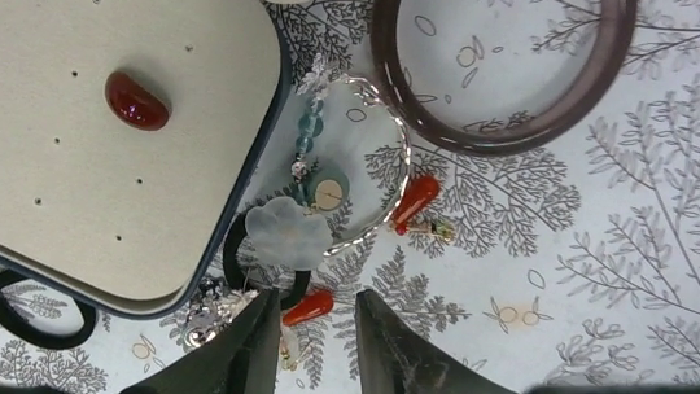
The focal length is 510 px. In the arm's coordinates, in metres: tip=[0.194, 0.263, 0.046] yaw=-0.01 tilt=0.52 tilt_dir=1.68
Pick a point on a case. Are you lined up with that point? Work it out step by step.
Case: pixel (31, 154)
Spot straight below the gripper: (326, 255)
Error right in the image ≈ -0.083 m
Error up in the image ≈ 0.041 m
Image right, in the arm's axes = (cos(yaw), sin(yaw)) = (cos(-0.01), sin(-0.01)) = (1.000, -0.010)
Image up, in the arm's axes = (-sin(yaw), cos(yaw)) = (0.010, 1.000)
Move = error right × image right + error up × image up = -0.083 × (1.000, -0.010) + 0.041 × (0.010, 1.000) = (-0.083, 0.042) m
New position = tip + move = (0.194, 0.263) + (-0.083, 0.042) = (0.111, 0.305) m
Distance to move = √((-0.083)² + 0.042²) = 0.093 m
Lined up (within 0.02 m)? 0.093 ≥ 0.02, so no
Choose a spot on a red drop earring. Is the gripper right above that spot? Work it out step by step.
Red drop earring: pixel (309, 303)
Spot straight below the gripper: (326, 255)
Error right in the image ≈ -0.007 m
Error up in the image ≈ -0.021 m
Image right, in the arm's axes = (cos(yaw), sin(yaw)) = (cos(-0.01), sin(-0.01)) = (1.000, -0.010)
Image up, in the arm's axes = (-sin(yaw), cos(yaw)) = (0.010, 1.000)
Move = error right × image right + error up × image up = -0.007 × (1.000, -0.010) + (-0.021) × (0.010, 1.000) = (-0.007, -0.021) m
New position = tip + move = (0.194, 0.263) + (-0.007, -0.021) = (0.187, 0.242) m
Distance to move = √((-0.007)² + (-0.021)²) = 0.022 m
Lined up (within 0.02 m)? 0.022 ≥ 0.02, so no
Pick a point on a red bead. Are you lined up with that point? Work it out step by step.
Red bead: pixel (138, 101)
Spot straight below the gripper: (326, 255)
Error right in the image ≈ -0.047 m
Error up in the image ≈ 0.057 m
Image right, in the arm's axes = (cos(yaw), sin(yaw)) = (cos(-0.01), sin(-0.01)) = (1.000, -0.010)
Image up, in the arm's axes = (-sin(yaw), cos(yaw)) = (0.010, 1.000)
Move = error right × image right + error up × image up = -0.047 × (1.000, -0.010) + 0.057 × (0.010, 1.000) = (-0.046, 0.057) m
New position = tip + move = (0.194, 0.263) + (-0.046, 0.057) = (0.148, 0.320) m
Distance to move = √((-0.046)² + 0.057²) = 0.073 m
Lined up (within 0.02 m)? 0.073 ≥ 0.02, so no
